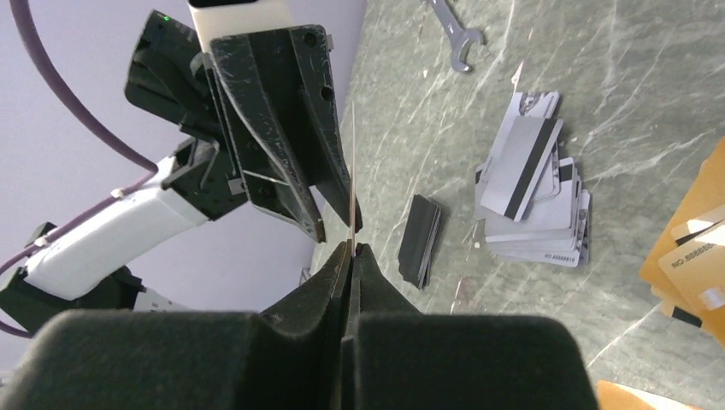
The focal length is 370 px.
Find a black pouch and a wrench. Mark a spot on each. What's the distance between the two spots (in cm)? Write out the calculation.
Black pouch: pixel (418, 242), depth ~ 43.4 cm
Wrench: pixel (453, 34), depth ~ 43.8 cm
Offset in the image plane ~ 24.9 cm
Depth offset = 43.8 - 43.4 = 0.4 cm
Total distance = sqrt(offset in the image plane**2 + depth offset**2) = sqrt(24.9**2 + 0.4**2) = 24.9 cm
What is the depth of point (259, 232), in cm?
83.7
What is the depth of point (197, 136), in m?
0.303
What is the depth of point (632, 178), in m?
0.237
